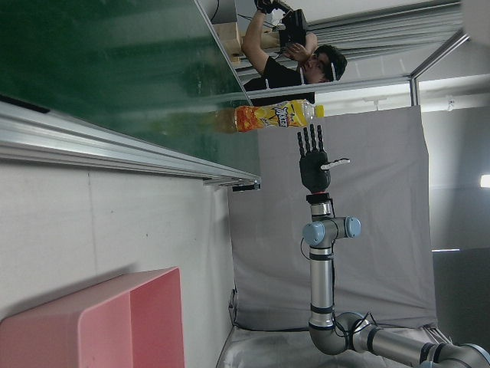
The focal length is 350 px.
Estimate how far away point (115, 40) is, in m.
0.277
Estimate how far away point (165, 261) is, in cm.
88.1
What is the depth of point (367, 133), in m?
1.645
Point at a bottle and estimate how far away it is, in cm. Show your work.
Pixel: (296, 113)
Opposite edges: (278, 103), (280, 126)
Apparent size = sqrt((280 - 278)^2 + (126 - 103)^2) = 23 px
Real size ≈ 6.3 cm
Distance from the camera = focal length * real size / apparent size = 350 * 6.3 / 23 = 95.9 cm
